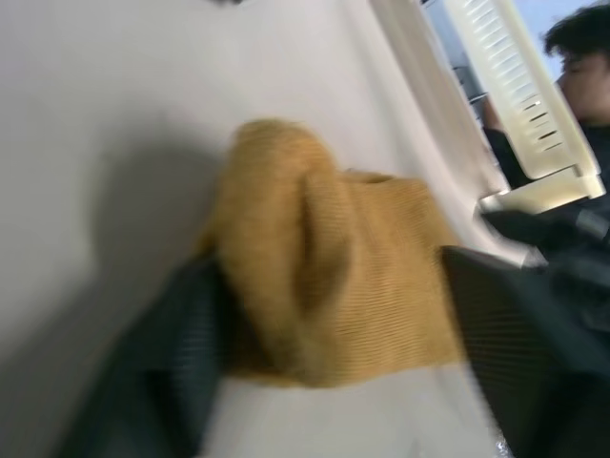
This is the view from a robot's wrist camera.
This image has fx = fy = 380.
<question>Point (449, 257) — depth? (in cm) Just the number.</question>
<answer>9.7</answer>
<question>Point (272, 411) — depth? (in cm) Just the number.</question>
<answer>9.4</answer>
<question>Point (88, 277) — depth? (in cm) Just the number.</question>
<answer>8.1</answer>
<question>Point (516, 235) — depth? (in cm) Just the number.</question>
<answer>23.3</answer>
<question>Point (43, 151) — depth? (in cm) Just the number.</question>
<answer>8.4</answer>
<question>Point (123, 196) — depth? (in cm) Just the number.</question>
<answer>9.4</answer>
